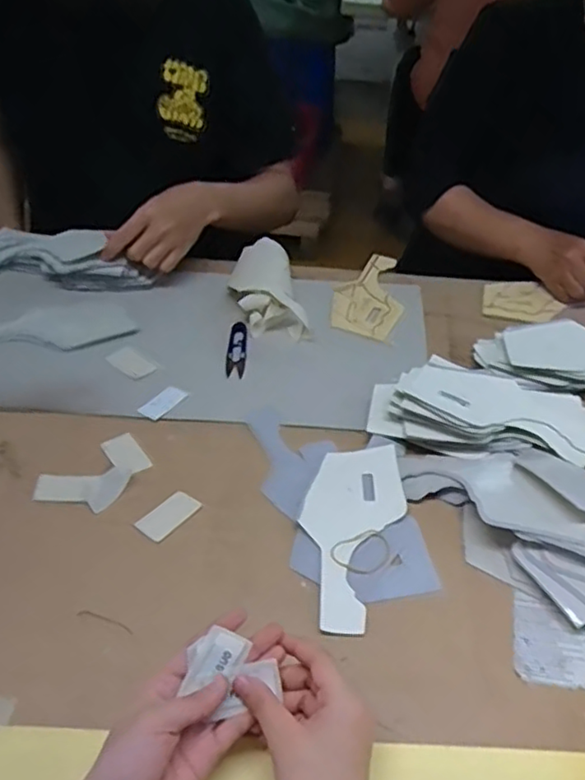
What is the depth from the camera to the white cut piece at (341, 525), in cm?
59.5
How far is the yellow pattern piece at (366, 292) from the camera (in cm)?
87.7
